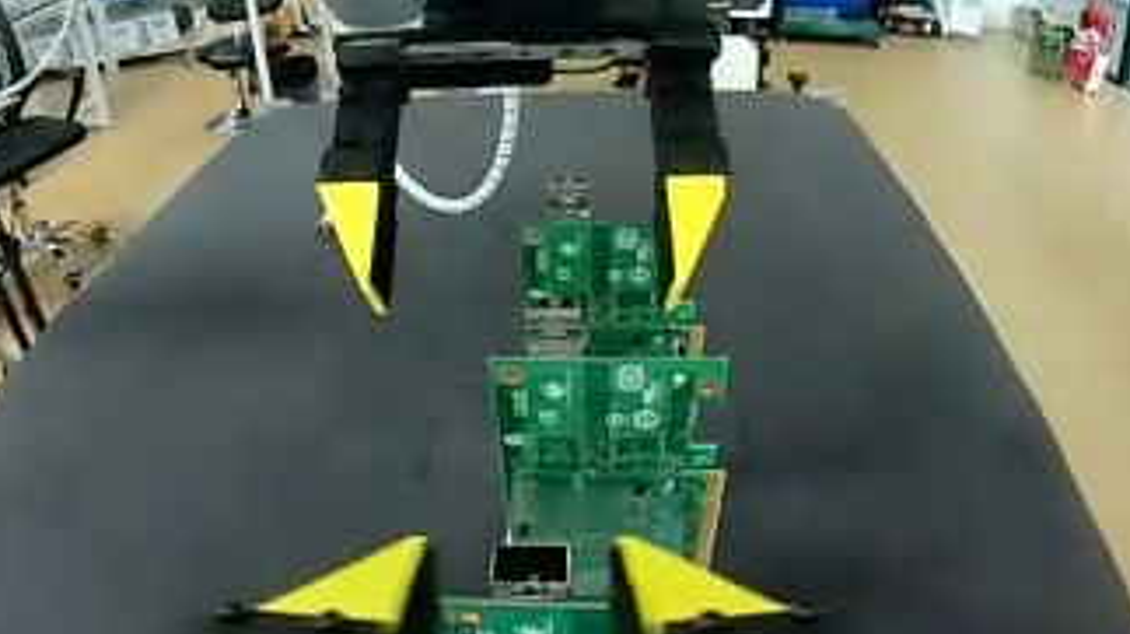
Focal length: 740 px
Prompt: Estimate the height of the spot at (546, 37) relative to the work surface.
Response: 208 mm

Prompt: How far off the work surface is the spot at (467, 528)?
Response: 0 mm

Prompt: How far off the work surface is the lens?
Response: 272 mm

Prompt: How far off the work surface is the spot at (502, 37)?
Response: 208 mm

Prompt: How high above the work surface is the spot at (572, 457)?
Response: 110 mm

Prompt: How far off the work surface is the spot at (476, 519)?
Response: 0 mm

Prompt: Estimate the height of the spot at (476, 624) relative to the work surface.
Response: 138 mm

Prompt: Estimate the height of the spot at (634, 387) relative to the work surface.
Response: 137 mm

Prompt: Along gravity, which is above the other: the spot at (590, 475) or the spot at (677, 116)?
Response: the spot at (677, 116)

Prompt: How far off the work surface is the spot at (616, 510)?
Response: 85 mm

